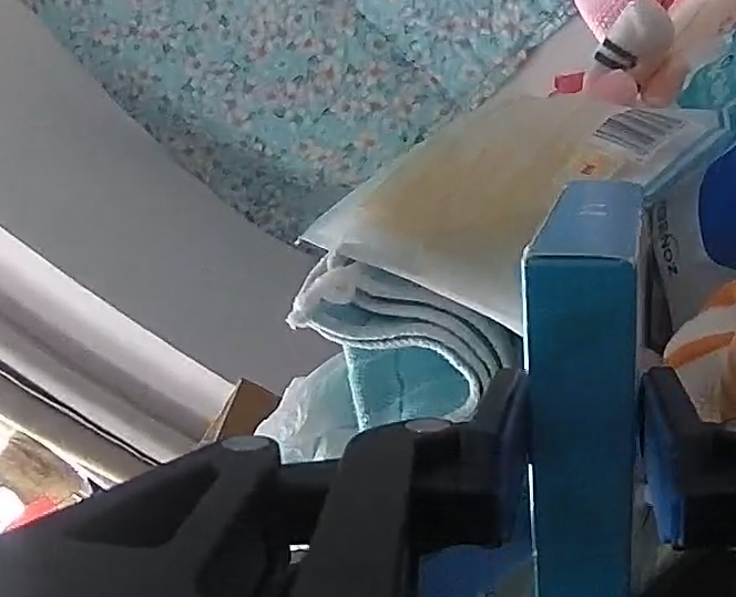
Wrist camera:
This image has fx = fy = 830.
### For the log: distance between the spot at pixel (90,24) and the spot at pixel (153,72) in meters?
0.23

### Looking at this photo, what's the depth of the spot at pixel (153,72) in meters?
2.05

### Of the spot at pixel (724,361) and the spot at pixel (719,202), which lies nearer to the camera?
spot at pixel (724,361)

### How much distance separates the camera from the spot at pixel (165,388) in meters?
1.84

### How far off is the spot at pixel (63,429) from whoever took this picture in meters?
1.84

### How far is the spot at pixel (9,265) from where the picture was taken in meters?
1.78

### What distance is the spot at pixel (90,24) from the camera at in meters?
2.03

